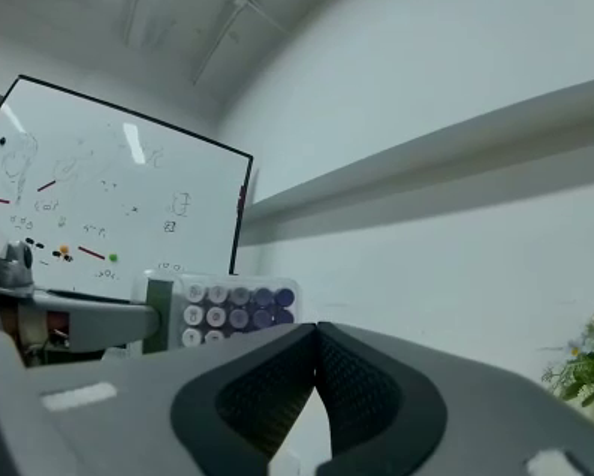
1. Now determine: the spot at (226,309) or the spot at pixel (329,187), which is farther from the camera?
The spot at pixel (329,187)
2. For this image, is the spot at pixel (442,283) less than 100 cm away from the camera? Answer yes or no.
Yes
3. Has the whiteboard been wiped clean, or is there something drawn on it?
It has faint writing and drawings on it.
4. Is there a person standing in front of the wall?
No, nobody is there.
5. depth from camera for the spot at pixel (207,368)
7.2 cm
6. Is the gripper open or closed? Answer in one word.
Closed
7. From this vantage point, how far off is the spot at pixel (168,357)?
7.6 cm
